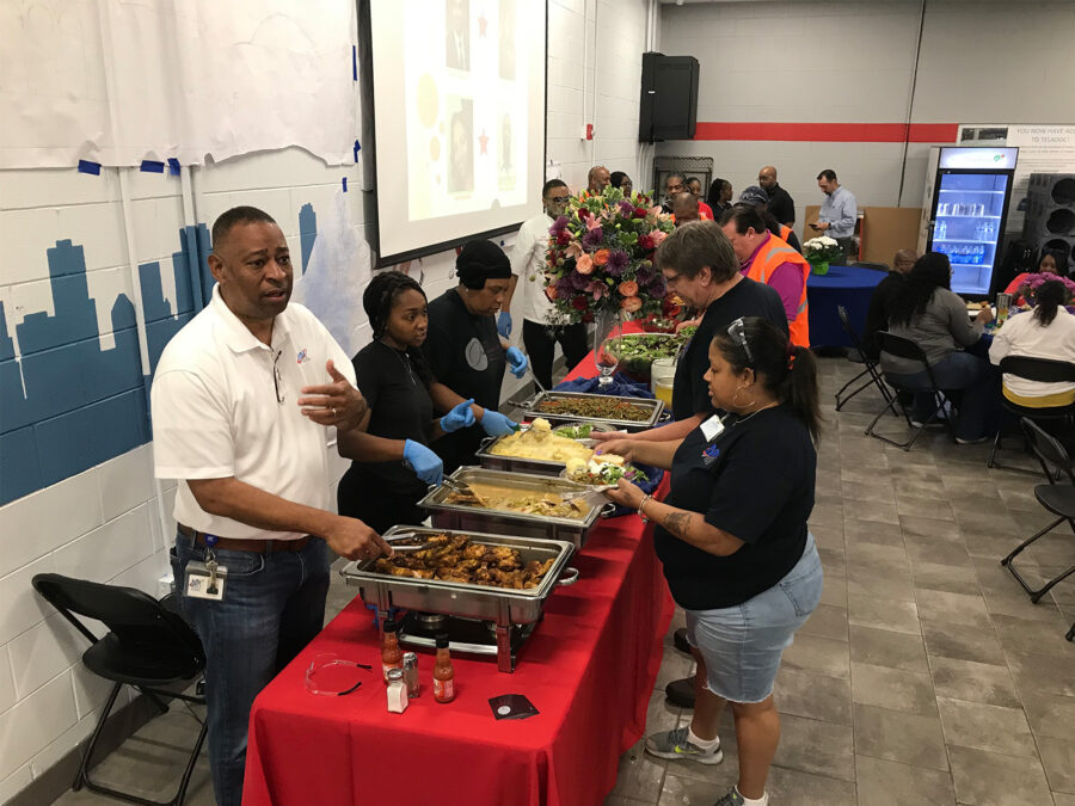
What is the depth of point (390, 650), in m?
1.69
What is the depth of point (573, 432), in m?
2.87
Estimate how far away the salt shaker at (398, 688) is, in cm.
162.6
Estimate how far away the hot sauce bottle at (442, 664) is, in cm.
164.7
